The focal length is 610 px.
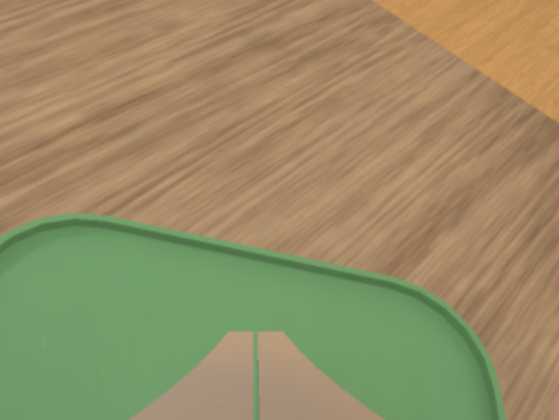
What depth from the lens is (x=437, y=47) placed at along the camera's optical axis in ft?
1.992

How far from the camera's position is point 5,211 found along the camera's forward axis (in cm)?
37.1

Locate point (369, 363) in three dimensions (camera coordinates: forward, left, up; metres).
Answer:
(0.363, -0.052, -0.089)

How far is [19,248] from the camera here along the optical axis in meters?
0.354

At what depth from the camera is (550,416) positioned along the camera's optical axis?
0.375 metres

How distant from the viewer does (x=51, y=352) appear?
0.322 metres

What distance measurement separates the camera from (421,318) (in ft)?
1.287

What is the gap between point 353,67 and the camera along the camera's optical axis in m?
0.552

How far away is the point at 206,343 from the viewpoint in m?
0.346

